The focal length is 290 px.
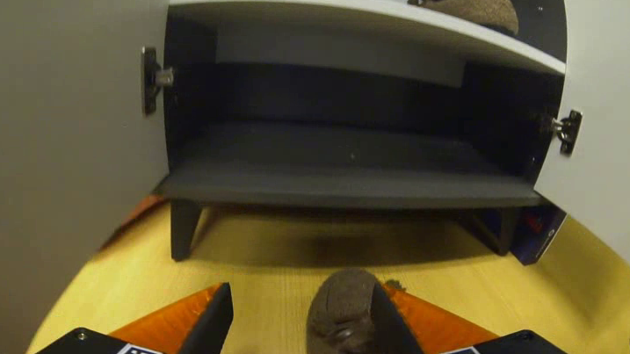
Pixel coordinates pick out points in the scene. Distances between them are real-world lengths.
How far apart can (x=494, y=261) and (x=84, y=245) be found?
0.47 metres

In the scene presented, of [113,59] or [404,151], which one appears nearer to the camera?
[113,59]

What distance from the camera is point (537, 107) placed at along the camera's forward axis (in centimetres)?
28.2

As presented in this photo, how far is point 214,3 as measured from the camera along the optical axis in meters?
0.18

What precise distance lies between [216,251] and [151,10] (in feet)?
0.99

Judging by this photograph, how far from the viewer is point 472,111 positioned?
0.45 meters

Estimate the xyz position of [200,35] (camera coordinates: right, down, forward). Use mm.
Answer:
(-146, -209, 300)

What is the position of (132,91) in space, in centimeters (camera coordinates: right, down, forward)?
(-12.4, -6.6, 15.4)

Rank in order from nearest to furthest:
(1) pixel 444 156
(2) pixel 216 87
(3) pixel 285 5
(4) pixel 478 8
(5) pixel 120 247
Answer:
(3) pixel 285 5
(4) pixel 478 8
(5) pixel 120 247
(1) pixel 444 156
(2) pixel 216 87

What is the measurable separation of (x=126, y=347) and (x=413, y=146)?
422 mm

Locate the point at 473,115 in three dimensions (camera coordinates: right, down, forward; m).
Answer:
(0.294, -0.128, 0.450)

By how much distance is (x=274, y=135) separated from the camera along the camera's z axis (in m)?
0.40

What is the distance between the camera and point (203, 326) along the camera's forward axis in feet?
0.31

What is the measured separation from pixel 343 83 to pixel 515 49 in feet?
0.98

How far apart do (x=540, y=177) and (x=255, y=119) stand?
45.2 cm

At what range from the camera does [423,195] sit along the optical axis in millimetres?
260

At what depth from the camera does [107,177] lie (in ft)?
0.46

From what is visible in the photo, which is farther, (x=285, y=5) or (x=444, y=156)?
(x=444, y=156)

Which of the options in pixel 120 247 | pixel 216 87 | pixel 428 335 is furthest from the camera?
pixel 216 87

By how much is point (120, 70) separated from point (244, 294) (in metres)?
0.26

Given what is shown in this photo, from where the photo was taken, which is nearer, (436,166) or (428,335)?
(428,335)

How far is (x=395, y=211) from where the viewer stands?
17.68 inches

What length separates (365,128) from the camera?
0.48m
